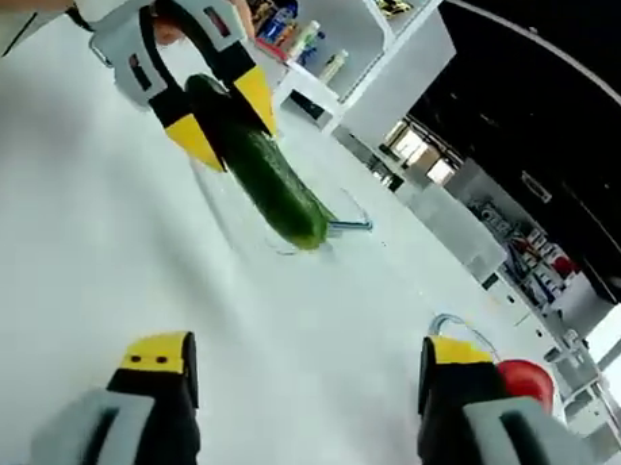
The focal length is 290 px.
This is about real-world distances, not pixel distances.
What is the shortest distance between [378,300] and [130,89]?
1.033 ft

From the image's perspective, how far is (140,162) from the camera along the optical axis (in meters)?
0.22

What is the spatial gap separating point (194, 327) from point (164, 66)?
16.3 cm

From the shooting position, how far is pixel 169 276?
167 mm

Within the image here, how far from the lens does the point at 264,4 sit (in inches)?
40.90

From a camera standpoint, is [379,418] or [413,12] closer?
[379,418]

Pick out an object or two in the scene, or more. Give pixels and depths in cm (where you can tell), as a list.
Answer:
- single tomato [526,381]: 12.5 cm
- clear container [333,231]
- glass bowl [451,323]

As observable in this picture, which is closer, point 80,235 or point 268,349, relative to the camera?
point 80,235

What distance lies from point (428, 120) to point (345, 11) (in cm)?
495.1

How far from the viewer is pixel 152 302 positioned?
14.4cm

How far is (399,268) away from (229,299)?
339 millimetres

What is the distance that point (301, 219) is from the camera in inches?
6.31

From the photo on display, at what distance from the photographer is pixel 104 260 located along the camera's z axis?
0.14 meters

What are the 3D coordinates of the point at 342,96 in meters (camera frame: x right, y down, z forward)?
(0.136, -0.562, 1.085)

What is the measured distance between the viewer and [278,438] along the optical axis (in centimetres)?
12.6

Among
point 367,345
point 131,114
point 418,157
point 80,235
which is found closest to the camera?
point 80,235

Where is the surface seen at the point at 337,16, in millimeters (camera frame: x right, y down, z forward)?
(121, -962, 1010)

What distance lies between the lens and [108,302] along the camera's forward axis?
0.402ft
